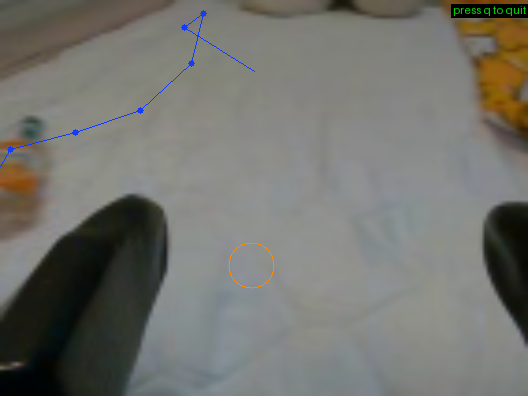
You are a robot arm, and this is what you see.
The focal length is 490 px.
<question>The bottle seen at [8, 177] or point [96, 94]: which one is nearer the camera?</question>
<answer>bottle seen at [8, 177]</answer>
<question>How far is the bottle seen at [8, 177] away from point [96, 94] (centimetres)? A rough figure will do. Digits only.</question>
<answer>36</answer>
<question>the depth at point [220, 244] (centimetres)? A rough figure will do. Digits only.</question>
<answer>47</answer>
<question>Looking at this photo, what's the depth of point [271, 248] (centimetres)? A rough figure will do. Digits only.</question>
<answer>46</answer>
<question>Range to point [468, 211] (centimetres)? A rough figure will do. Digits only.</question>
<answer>49</answer>
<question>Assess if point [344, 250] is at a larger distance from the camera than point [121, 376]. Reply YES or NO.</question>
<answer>YES.</answer>
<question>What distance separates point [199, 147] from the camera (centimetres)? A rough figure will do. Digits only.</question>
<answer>63</answer>
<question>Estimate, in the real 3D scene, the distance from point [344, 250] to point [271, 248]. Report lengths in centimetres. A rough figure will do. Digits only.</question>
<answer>7</answer>
